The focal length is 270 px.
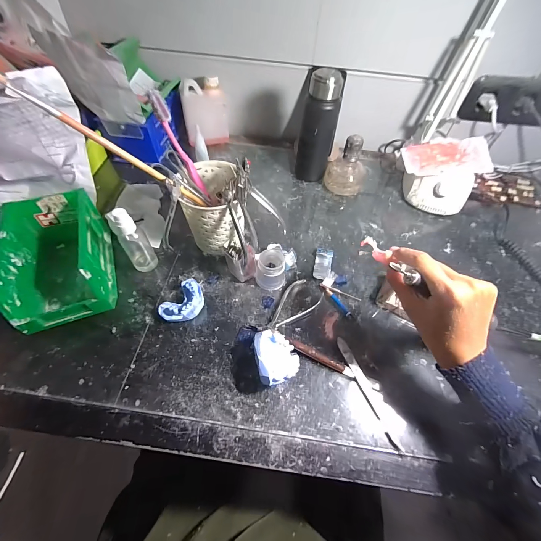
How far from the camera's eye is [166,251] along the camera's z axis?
432 mm

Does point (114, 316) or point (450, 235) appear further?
point (450, 235)

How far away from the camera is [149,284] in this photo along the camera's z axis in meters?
0.399

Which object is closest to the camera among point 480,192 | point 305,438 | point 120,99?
point 305,438

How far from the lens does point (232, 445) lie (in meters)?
0.293

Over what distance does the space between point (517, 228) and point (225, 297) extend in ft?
1.767

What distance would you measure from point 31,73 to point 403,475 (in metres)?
0.608

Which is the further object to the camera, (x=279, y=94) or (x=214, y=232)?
(x=279, y=94)

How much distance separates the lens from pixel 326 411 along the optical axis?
1.032 ft

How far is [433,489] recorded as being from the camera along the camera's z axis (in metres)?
0.277

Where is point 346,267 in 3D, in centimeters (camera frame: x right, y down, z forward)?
(12.3, -0.5, 43.4)

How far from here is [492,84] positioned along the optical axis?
0.503m

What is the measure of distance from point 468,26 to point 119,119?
2.035ft

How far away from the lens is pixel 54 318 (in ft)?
1.078

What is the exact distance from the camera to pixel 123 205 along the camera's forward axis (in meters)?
0.466

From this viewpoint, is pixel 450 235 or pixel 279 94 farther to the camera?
pixel 279 94

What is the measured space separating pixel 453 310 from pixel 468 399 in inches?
3.86

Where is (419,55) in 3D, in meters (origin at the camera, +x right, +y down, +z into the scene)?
(0.369, -0.532, 0.662)

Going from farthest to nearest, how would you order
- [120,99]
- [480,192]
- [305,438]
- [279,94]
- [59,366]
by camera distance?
[279,94] > [480,192] > [120,99] > [59,366] > [305,438]

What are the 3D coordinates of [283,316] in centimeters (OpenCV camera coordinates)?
(1.8, 6.5, 37.7)

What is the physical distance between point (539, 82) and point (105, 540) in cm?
115.3

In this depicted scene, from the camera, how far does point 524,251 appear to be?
1.493 ft

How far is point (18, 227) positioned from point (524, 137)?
0.940 m
